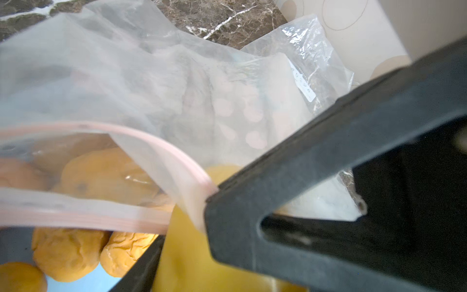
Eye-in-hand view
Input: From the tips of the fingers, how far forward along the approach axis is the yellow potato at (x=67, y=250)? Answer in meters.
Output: That'd be 0.028 meters.
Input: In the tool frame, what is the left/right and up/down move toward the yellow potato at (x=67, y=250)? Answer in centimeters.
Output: Move 14.6 centimeters to the left and 5.5 centimeters down.
